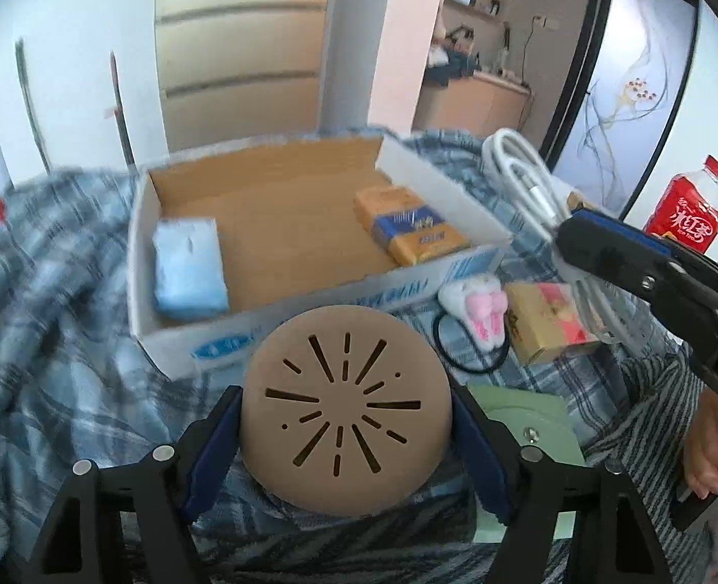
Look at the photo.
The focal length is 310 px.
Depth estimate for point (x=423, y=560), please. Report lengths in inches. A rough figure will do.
3 inches
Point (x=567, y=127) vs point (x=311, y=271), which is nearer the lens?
point (x=311, y=271)
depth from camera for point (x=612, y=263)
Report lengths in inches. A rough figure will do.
3 inches
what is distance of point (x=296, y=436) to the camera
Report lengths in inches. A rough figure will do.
4 inches
